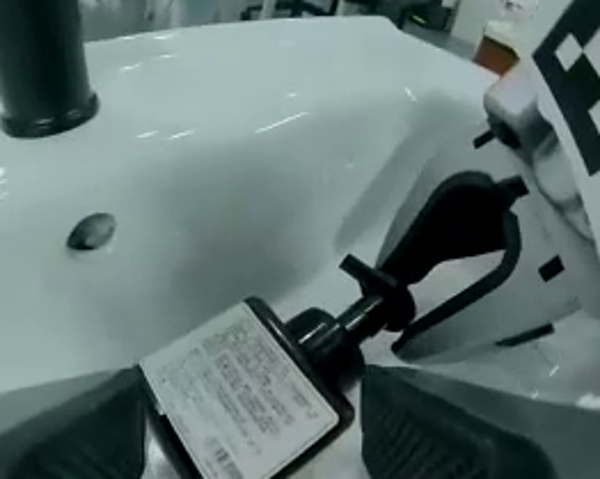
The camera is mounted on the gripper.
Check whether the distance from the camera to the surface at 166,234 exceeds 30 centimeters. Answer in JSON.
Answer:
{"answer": false}
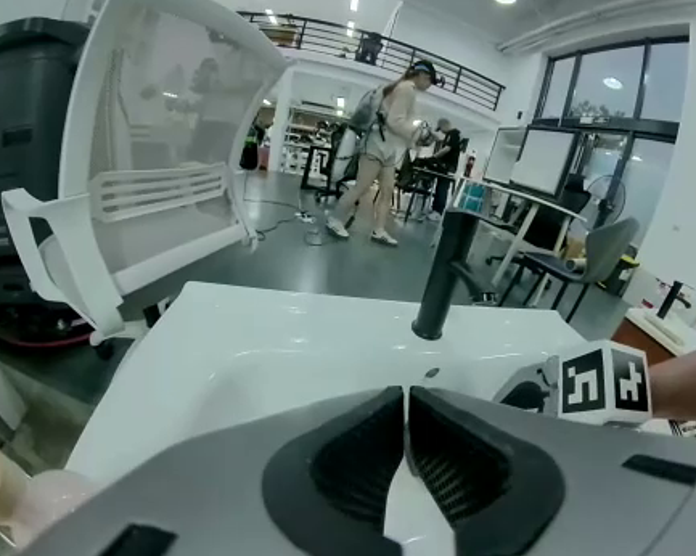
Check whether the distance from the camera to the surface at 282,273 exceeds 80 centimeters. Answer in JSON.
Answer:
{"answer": true}
